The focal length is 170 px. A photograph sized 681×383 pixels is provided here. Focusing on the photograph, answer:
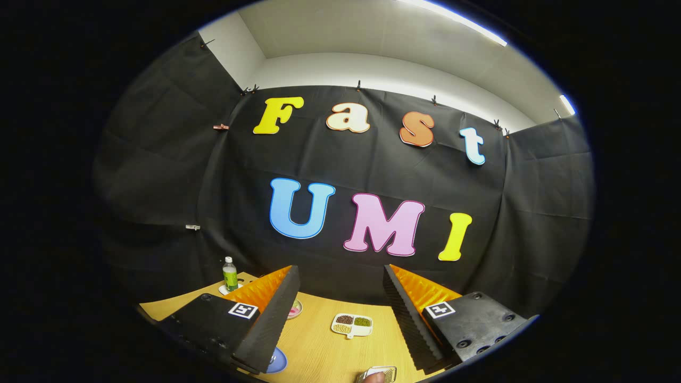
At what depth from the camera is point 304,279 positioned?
0.806m

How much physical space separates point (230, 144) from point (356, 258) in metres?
1.093

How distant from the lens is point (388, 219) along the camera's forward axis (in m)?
0.818

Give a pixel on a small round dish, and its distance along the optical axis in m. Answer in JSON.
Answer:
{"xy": [296, 308], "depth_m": 0.589}

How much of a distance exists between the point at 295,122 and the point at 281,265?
3.031ft

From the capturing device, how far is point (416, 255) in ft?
2.627

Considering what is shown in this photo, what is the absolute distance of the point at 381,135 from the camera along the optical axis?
2.877 feet

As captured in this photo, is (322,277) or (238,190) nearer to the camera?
(322,277)

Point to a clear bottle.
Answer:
[229,274]

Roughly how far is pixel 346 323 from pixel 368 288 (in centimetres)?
28.6

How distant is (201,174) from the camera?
0.815 m

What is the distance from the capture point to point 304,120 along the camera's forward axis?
906 millimetres

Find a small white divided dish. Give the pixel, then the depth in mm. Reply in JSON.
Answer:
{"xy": [351, 325], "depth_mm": 511}

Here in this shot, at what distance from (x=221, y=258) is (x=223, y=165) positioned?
27.23 inches

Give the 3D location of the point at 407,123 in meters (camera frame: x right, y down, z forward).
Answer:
(0.362, -0.497, 0.879)

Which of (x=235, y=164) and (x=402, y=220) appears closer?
(x=402, y=220)

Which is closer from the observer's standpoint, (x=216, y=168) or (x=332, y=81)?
(x=216, y=168)

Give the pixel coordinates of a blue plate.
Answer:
(277, 360)

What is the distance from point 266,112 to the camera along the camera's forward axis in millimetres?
916

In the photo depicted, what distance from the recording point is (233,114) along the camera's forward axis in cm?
91.6

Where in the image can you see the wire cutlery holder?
(387, 370)

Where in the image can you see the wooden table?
[319, 346]

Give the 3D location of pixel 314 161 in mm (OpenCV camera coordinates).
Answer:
(-157, -215, 869)
